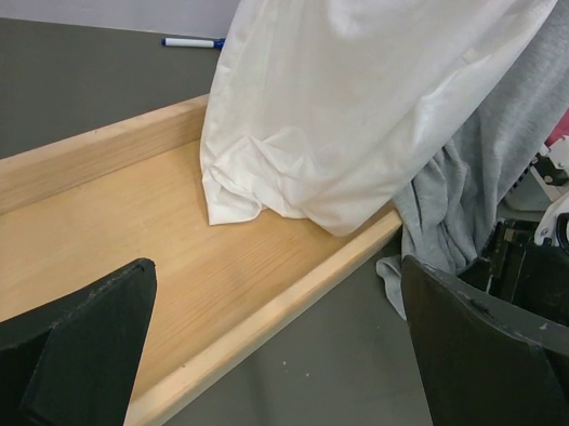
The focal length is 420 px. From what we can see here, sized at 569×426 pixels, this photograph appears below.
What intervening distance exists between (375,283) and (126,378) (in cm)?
33.6

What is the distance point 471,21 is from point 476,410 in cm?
23.7

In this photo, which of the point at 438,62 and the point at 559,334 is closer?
the point at 559,334

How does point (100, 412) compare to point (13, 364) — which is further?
point (100, 412)

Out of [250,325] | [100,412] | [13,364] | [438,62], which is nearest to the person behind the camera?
[13,364]

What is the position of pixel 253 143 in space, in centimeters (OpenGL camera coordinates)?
(-3.2, 7.2, -43.9)

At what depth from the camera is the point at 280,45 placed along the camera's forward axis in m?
0.377

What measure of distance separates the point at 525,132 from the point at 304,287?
0.224 meters

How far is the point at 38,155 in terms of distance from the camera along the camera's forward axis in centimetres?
34.1

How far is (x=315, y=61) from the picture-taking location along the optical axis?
1.177ft

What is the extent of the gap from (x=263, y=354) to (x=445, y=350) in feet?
0.850

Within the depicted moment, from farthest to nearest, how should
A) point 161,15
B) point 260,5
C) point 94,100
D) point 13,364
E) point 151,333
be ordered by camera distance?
point 161,15 → point 94,100 → point 260,5 → point 151,333 → point 13,364

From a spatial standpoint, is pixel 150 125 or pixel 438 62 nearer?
pixel 438 62

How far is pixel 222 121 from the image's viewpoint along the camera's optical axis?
16.26 inches

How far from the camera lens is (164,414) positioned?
27.1cm

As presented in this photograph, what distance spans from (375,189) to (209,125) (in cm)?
17.5

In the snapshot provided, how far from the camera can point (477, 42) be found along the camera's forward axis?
0.856 ft

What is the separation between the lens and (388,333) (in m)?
0.395

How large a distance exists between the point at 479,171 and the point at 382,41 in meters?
0.176

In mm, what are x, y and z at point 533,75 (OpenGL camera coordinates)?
(189, 105, -322)

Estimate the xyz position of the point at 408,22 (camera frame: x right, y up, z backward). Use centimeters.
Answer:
(8.2, 12.6, -28.0)

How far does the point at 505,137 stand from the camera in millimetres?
361

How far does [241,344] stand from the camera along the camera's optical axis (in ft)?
0.971
